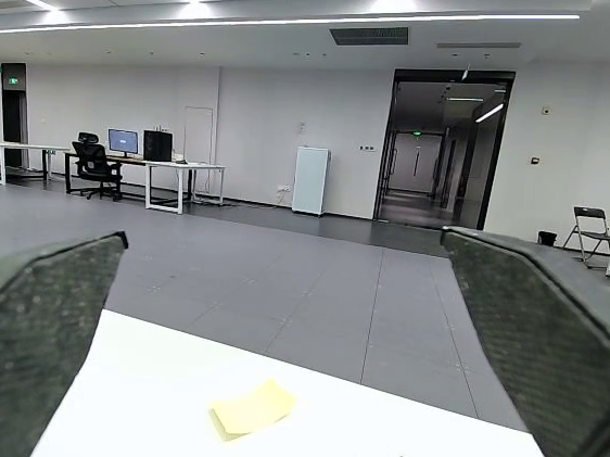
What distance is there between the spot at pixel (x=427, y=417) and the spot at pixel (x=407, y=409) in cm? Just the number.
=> 2.2
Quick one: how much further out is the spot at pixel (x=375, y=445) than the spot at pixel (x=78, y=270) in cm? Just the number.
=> 26.2
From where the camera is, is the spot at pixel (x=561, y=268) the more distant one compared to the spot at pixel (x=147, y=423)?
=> no
